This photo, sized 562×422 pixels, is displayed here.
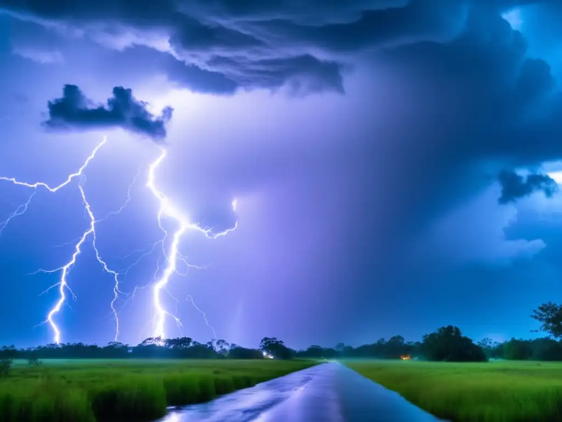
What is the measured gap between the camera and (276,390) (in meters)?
43.6

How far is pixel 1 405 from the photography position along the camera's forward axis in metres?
18.0

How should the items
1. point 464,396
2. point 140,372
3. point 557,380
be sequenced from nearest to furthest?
point 464,396, point 557,380, point 140,372

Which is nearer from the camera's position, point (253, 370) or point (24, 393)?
point (24, 393)

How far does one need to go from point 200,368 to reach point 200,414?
4578 cm

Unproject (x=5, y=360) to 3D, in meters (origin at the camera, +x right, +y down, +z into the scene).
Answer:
(-22.80, 12.36, 42.16)

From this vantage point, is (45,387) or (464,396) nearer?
(45,387)

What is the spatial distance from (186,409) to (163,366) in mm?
53160

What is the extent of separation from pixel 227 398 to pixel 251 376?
2476cm

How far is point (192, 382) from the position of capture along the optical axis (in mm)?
36281

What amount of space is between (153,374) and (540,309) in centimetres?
5711

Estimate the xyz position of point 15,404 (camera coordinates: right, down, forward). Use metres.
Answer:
(-9.36, 6.80, 17.98)

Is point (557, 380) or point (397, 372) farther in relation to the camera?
point (397, 372)

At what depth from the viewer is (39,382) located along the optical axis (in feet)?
69.6

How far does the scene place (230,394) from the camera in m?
39.9

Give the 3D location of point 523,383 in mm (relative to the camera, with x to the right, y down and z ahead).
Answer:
(16883, 11988, 35531)

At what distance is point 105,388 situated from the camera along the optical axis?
24.8 metres

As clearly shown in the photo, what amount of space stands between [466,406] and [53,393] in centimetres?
1827

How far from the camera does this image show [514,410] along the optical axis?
69.4ft

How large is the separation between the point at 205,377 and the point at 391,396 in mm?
14072

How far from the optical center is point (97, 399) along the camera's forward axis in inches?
918

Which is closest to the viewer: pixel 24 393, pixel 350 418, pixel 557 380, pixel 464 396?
pixel 24 393

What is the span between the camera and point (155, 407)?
2469 centimetres
